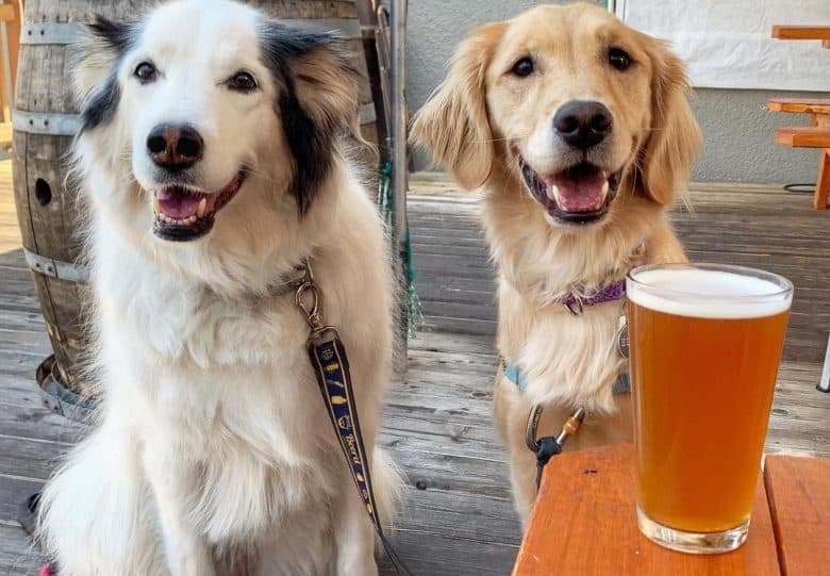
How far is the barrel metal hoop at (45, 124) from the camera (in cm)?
215.6
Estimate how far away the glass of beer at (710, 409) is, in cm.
60.3
